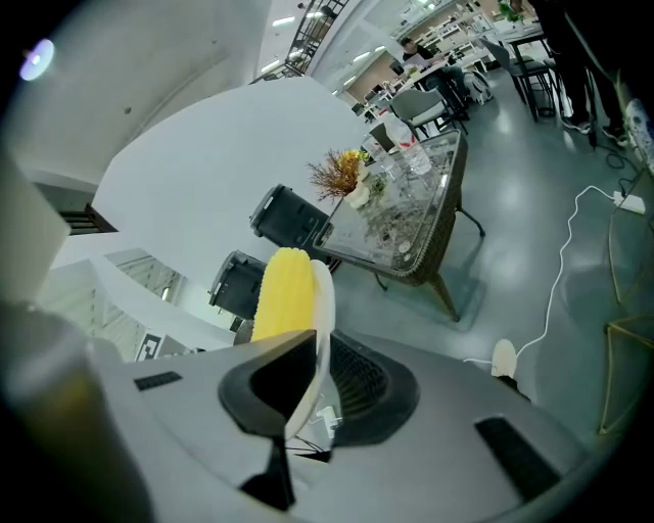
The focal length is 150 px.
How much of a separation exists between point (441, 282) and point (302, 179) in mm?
1967

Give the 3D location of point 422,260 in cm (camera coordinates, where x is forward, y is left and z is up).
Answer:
(31.0, -21.4, -0.5)

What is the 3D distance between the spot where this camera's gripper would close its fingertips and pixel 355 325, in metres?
1.167

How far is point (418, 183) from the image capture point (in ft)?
1.478

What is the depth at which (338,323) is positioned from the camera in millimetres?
1290

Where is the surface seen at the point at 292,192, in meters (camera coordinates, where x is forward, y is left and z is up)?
(1.495, 0.337, 0.680)

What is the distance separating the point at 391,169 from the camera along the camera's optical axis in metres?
0.616

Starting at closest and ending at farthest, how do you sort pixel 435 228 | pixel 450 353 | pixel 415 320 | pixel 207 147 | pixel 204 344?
pixel 435 228, pixel 450 353, pixel 415 320, pixel 204 344, pixel 207 147

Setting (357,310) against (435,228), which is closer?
(435,228)

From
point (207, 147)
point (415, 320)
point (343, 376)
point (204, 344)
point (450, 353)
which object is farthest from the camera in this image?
point (207, 147)

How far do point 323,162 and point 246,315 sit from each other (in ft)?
7.173

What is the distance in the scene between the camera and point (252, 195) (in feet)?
5.745

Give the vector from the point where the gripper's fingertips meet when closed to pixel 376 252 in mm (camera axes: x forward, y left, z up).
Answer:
(343, -160, 71)

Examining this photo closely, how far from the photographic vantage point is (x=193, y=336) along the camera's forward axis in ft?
3.670

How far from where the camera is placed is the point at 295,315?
0.121 meters

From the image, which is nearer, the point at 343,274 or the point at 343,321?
the point at 343,321

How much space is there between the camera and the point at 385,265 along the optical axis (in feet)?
1.270

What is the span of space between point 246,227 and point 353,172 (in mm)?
1650

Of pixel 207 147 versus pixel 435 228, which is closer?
pixel 435 228

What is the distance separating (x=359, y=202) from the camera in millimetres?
633

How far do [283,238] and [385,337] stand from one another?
125.6 centimetres

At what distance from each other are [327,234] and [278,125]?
2.095m

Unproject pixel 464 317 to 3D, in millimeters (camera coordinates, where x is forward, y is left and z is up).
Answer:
(608, -712, -300)

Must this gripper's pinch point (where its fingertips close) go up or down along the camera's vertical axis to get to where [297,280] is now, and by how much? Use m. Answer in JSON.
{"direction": "up", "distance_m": 0.035}

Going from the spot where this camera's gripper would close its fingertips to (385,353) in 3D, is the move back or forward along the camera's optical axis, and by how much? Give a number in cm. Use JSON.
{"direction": "back", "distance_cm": 3.6}

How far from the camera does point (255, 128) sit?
1623 mm

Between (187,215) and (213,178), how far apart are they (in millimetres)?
568
